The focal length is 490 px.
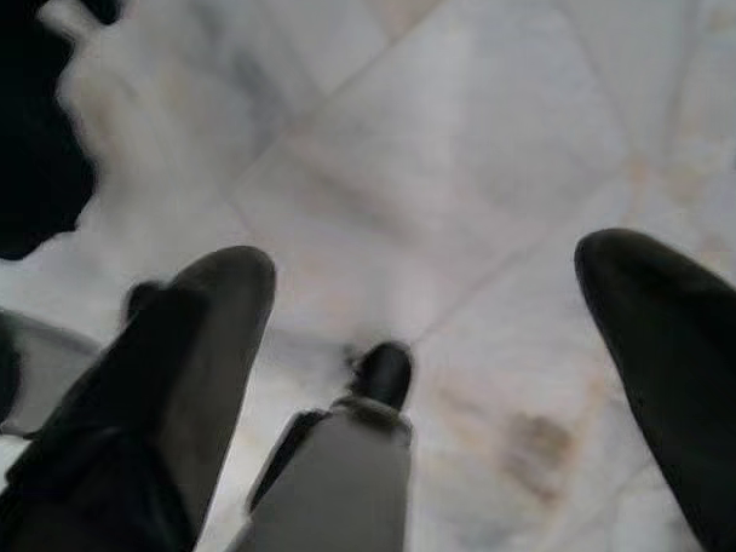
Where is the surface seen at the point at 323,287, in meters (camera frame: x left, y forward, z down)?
(0.057, 0.631, 0.014)

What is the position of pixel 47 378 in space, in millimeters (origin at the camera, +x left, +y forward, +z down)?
(257, 393, 82)

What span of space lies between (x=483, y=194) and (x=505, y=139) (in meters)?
0.074

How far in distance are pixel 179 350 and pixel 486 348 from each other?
1.951 ft

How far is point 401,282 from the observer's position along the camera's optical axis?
62.6 cm

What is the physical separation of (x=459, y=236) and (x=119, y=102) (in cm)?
47.9

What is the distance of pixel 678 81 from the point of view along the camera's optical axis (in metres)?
0.599

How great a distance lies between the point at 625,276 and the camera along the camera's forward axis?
0.277 feet

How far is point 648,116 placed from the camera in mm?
602

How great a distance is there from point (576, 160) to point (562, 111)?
0.209 ft

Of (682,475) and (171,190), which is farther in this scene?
(171,190)

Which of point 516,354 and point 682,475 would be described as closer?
point 682,475

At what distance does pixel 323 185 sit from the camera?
2.054 feet

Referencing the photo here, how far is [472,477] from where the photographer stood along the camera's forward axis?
638 mm

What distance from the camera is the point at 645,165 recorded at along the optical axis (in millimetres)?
606

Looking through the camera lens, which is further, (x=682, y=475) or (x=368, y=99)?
(x=368, y=99)

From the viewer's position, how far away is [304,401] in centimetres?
64.0

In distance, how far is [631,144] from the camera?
60.5cm

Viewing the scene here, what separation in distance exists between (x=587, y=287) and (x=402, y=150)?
546mm

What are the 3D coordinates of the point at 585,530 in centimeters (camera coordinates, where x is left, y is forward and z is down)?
(-28.4, 63.9, 33.3)

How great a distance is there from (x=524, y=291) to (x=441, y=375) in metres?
0.152
